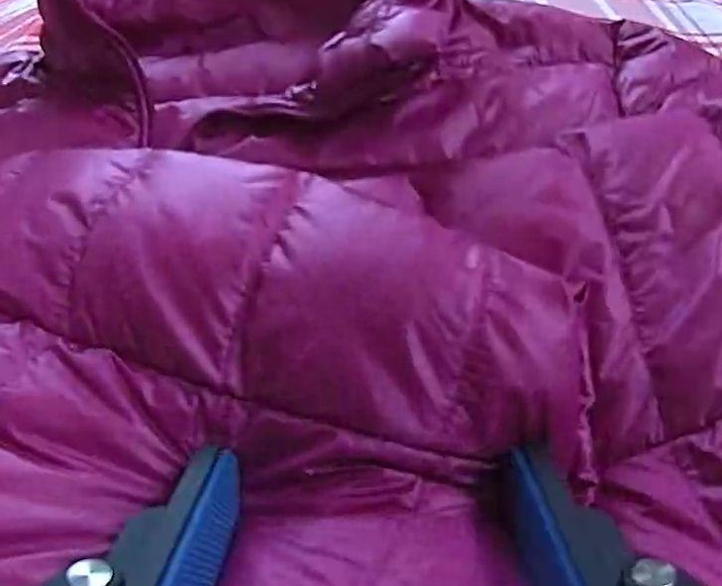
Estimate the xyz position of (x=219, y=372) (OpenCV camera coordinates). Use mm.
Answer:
(-29, 16, 120)

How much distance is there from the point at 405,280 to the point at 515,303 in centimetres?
2.3

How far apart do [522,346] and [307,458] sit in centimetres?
4.7

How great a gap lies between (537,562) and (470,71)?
15.9cm

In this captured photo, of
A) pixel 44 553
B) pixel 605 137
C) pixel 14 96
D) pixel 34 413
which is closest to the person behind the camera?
pixel 44 553

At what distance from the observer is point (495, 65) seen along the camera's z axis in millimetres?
199

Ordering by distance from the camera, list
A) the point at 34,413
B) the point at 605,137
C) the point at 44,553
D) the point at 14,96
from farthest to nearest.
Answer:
1. the point at 14,96
2. the point at 605,137
3. the point at 34,413
4. the point at 44,553

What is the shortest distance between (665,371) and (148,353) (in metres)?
0.111

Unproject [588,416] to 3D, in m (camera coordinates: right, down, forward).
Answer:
(0.047, 0.025, 0.117)

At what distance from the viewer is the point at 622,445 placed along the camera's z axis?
11.4cm

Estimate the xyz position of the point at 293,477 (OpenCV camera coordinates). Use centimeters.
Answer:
(-1.3, 3.6, 11.4)

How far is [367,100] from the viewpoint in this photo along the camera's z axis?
17.6 centimetres

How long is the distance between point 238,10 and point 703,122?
209mm

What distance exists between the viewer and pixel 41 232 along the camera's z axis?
0.142 meters

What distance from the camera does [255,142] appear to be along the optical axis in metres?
0.187

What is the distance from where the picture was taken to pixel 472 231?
145mm

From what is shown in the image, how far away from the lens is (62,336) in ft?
0.424

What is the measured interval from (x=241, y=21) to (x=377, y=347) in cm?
20.8

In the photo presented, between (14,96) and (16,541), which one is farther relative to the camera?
(14,96)

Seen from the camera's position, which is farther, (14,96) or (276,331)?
(14,96)

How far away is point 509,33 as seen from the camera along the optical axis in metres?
0.220

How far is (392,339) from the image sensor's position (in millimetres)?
118

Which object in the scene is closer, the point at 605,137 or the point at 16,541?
the point at 16,541
